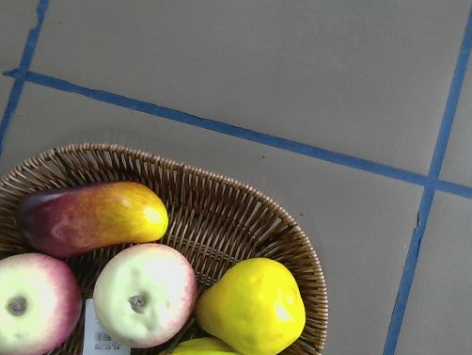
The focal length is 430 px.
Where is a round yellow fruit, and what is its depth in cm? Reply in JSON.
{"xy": [253, 309], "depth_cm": 32.1}
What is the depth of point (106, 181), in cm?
38.9
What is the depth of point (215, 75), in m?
0.410
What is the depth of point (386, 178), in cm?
40.5
